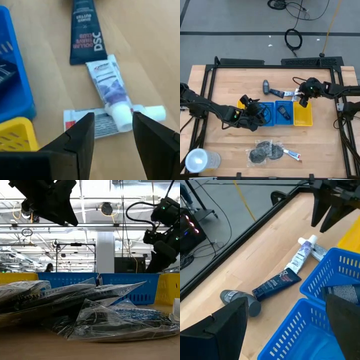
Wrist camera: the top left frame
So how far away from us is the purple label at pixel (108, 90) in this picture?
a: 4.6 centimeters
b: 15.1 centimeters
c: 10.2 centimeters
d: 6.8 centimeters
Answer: b
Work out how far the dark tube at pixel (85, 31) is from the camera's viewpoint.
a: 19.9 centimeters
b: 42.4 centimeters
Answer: a
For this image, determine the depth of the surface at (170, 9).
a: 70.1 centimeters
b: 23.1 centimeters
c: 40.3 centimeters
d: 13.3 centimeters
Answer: b
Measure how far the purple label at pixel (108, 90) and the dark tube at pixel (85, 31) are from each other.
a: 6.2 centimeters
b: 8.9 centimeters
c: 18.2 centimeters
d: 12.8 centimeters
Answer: b
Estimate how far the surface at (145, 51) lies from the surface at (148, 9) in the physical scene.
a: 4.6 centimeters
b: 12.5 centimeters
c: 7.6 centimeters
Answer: c
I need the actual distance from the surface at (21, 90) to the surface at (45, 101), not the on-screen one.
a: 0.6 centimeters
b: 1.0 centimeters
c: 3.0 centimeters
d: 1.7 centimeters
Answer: c
